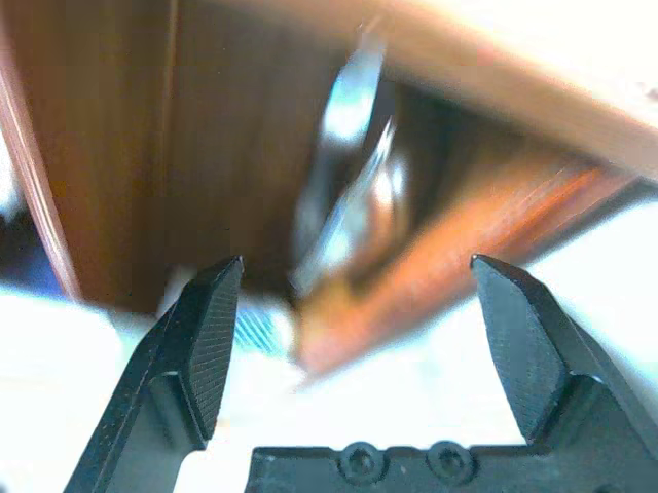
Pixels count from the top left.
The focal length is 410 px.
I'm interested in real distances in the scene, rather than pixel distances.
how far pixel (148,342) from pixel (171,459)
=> The distance of pixel (148,342) from pixel (171,459) is about 0.9 inches.
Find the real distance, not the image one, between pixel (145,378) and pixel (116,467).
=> The actual distance between pixel (145,378) and pixel (116,467) is close to 0.5 inches.
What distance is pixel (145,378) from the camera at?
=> Pixel (145,378) has a depth from the camera of 2.7 inches.
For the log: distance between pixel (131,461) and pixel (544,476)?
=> Measured in 3D, the distance from pixel (131,461) to pixel (544,476) is 2.6 inches.
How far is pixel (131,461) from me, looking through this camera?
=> The depth of pixel (131,461) is 2.5 inches.
